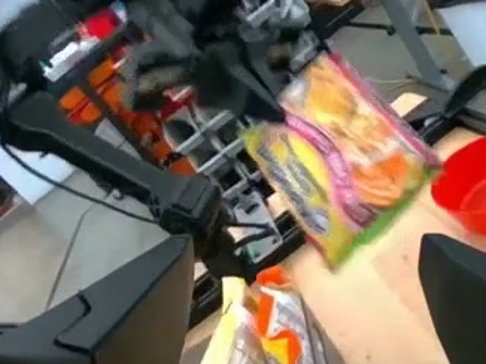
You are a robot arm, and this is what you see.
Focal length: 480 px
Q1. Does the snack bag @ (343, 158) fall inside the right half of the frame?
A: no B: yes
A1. B

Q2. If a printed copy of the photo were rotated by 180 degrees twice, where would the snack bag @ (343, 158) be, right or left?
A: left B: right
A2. B

